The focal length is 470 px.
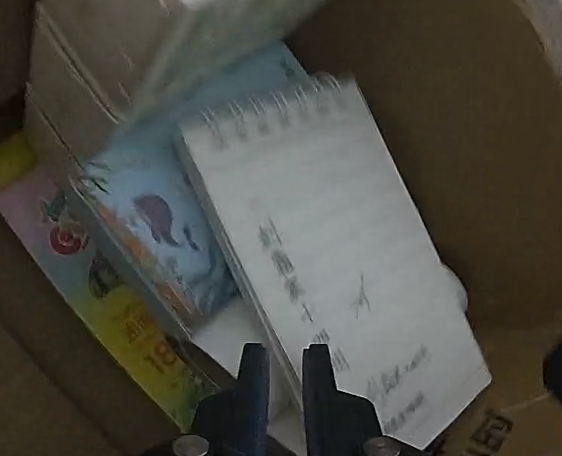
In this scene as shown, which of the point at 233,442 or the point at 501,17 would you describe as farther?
the point at 501,17

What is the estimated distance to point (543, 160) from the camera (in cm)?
15.3

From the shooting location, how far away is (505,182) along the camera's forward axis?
0.547 feet

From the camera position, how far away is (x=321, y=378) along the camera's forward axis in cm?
10.4

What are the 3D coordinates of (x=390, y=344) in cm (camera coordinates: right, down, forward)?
(3.8, 4.1, 15.4)

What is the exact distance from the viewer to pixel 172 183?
144 mm

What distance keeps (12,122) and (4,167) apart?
20 mm

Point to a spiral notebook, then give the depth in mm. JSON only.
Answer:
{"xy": [339, 228], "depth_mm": 155}

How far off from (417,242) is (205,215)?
80 mm

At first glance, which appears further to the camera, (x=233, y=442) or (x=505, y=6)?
(x=505, y=6)

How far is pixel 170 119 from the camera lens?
144 mm

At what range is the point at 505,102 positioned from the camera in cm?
14.9

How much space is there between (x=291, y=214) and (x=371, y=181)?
3.7 centimetres

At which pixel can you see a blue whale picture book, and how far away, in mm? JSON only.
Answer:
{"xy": [157, 236], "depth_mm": 141}

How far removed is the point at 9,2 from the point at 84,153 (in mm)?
55

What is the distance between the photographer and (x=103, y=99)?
115mm

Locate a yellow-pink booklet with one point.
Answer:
(59, 236)

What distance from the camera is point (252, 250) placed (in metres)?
0.139

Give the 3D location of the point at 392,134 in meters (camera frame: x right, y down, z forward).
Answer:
(0.045, -0.038, 0.182)
